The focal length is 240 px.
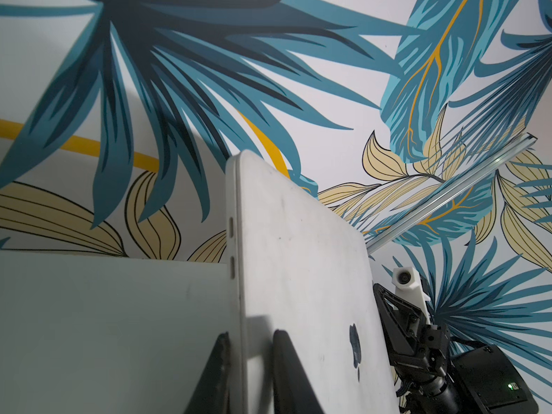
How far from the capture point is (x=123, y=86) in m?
0.16

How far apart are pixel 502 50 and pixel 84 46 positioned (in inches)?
21.41

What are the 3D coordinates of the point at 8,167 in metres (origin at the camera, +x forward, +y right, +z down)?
(0.156, -0.200, -0.028)

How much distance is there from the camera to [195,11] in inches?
6.04

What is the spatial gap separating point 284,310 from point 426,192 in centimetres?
81.2

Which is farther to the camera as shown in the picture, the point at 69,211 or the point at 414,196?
the point at 414,196

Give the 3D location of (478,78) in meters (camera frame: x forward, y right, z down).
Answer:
(0.428, 0.330, -0.199)

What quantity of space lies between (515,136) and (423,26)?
70.3cm

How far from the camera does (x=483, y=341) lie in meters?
0.71

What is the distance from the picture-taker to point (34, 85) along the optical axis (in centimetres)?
13.4

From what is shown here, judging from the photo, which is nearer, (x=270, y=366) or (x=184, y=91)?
(x=270, y=366)

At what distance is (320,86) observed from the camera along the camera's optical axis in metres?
0.26

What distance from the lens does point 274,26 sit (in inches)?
7.42

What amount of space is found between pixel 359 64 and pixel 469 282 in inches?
30.06

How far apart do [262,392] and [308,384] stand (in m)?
0.02

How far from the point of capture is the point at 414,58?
307 mm

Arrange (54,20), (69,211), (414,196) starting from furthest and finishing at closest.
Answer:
1. (414,196)
2. (69,211)
3. (54,20)

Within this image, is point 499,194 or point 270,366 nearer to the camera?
point 270,366

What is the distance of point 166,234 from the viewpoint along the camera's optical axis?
0.31 meters

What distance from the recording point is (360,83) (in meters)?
0.29

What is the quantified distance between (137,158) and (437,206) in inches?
35.55

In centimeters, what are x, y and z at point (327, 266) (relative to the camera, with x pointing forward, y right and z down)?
(16.3, 3.4, 3.7)

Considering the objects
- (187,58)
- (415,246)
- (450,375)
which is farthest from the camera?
(415,246)
